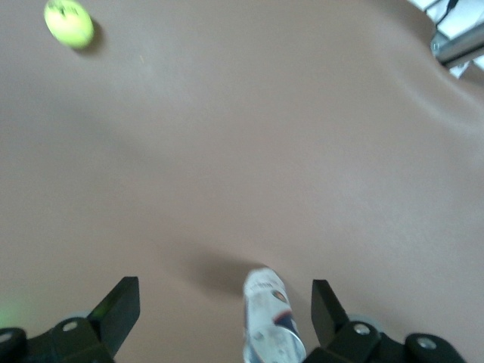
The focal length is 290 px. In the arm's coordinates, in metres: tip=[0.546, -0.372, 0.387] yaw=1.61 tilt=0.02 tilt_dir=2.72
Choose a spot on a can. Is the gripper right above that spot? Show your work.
Can: at (273, 340)
Going straight down, the gripper lands at: (237, 202)
Offset right in the image: about 0.043 m
Offset up in the image: about -0.145 m
Image right, in the arm's axes = (cos(yaw), sin(yaw)) = (cos(1.61), sin(1.61)) = (-0.039, 0.999)
Image up, in the arm's axes = (-sin(yaw), cos(yaw)) = (-0.999, -0.039)
Move = offset right * image right + offset up * image up = 0.043 * (-0.039, 0.999) + (-0.145) * (-0.999, -0.039) = (0.143, 0.049) m
New position = tip + move = (0.546, -0.372) + (0.143, 0.049) = (0.689, -0.323) m
Length of the move = sqrt(0.143^2 + 0.049^2) = 0.151 m
Lined up (within 0.02 m)? 0.151 >= 0.02, so no
